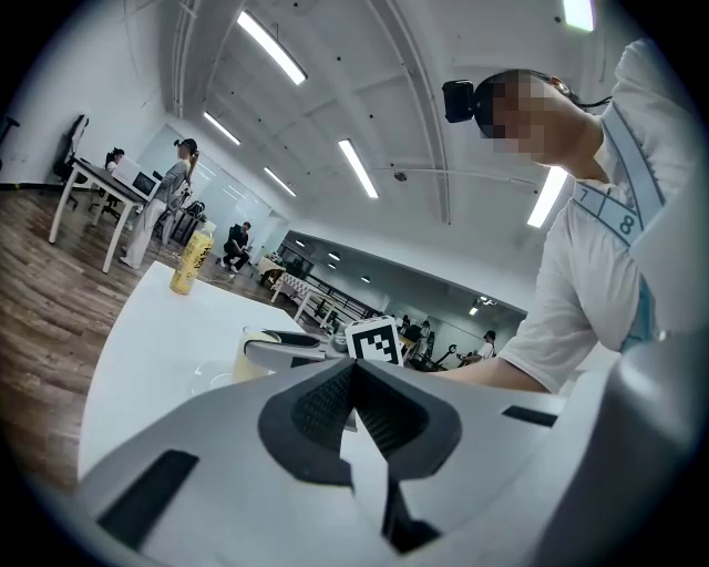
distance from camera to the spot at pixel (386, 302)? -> About 5.05 m
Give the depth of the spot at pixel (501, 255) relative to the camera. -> About 2.65 m
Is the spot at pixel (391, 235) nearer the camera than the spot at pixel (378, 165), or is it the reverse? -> The spot at pixel (378, 165)
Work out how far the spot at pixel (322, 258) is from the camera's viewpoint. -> About 5.70 m
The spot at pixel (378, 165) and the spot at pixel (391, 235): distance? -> About 1.62 m
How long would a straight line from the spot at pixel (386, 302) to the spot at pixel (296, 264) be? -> About 2.84 m
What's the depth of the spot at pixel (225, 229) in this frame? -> About 4.40 m
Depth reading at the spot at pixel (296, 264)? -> About 4.13 m
